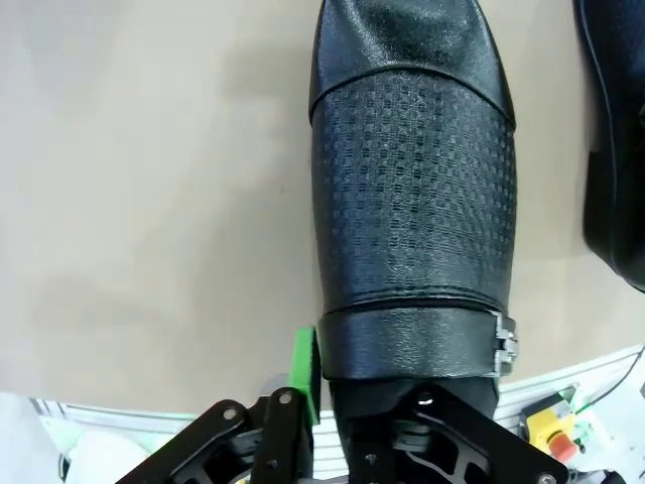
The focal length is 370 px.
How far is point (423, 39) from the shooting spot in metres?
0.117

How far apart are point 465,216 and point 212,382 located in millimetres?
181

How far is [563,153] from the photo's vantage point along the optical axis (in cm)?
17.8

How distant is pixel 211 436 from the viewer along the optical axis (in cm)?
8.8

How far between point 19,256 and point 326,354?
0.643 feet

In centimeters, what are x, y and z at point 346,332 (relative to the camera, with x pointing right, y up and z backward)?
(0.7, -2.6, -10.8)

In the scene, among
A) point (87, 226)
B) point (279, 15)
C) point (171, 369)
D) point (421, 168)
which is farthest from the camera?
point (171, 369)

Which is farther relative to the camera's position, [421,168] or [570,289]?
[570,289]

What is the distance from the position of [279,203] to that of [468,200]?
9.2 cm

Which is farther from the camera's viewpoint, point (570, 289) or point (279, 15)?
point (570, 289)

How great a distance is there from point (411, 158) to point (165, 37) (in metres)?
0.123

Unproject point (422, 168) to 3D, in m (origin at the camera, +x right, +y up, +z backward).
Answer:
(0.032, 0.025, -0.114)

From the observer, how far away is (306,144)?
0.542 ft

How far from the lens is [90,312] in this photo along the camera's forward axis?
0.187m

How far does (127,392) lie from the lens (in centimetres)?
21.3

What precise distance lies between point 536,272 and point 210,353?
209 millimetres

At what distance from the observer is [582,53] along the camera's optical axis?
0.155 metres

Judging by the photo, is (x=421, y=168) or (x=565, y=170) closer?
(x=421, y=168)

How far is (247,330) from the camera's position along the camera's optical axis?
0.201m

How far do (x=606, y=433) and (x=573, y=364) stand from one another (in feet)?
1.195

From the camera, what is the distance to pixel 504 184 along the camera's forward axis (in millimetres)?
122

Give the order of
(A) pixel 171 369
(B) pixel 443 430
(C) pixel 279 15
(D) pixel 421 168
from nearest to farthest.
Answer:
1. (B) pixel 443 430
2. (D) pixel 421 168
3. (C) pixel 279 15
4. (A) pixel 171 369

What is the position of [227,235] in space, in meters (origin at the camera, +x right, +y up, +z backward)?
(-0.048, 0.006, -0.178)
